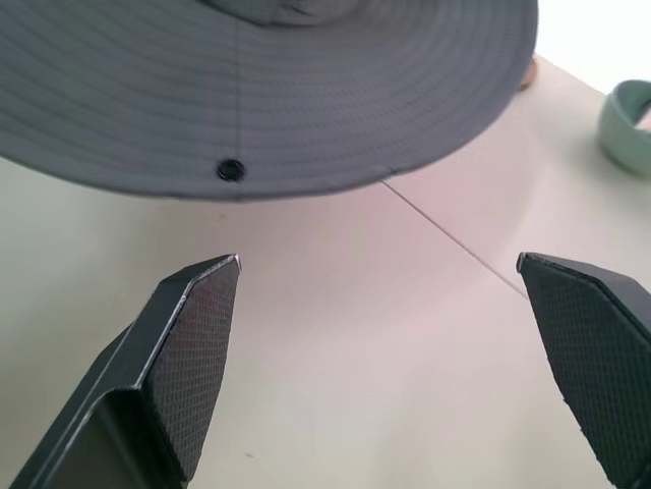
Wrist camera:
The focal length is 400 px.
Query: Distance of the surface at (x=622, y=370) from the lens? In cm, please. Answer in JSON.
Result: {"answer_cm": 6}
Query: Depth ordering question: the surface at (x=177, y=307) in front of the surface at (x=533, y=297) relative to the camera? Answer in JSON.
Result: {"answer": true}
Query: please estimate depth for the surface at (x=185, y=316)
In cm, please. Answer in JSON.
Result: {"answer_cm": 7}
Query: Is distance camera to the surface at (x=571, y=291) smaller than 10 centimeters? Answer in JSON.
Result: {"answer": true}
